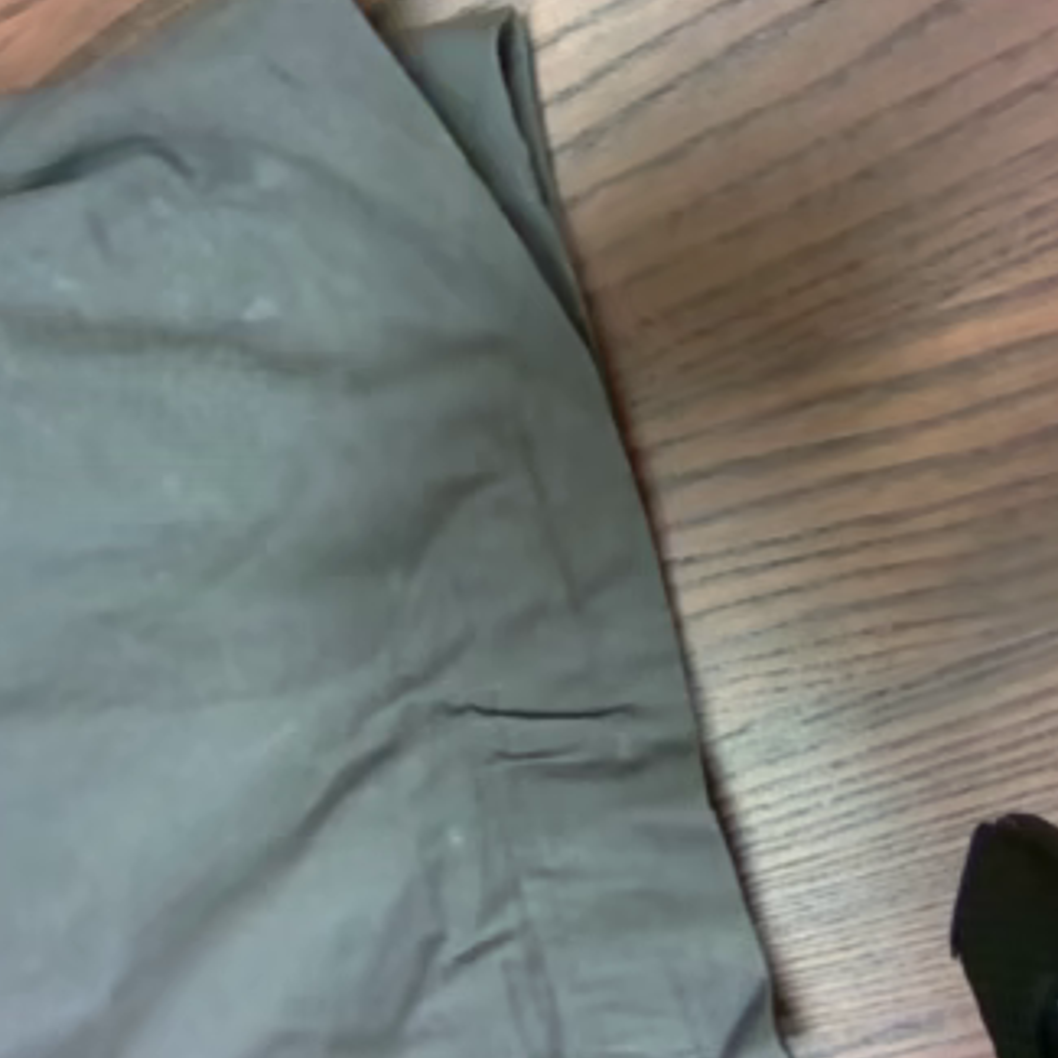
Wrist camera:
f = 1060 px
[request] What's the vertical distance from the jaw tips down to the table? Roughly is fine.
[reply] 13 cm
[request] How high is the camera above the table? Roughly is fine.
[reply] 21 cm
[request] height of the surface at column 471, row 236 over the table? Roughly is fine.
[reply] 0 cm
